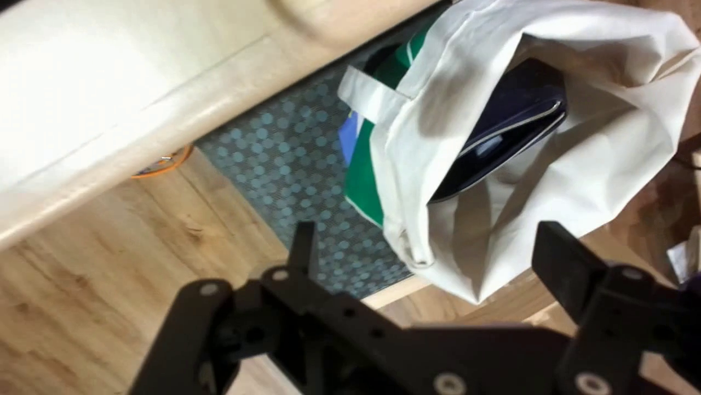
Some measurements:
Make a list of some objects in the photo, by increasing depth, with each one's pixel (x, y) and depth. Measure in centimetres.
white tote bag: [632, 74], 33.6 cm
dark blue zipper pouch: [528, 103], 36.2 cm
green bag: [361, 191], 42.9 cm
gray patterned mat: [284, 154], 50.3 cm

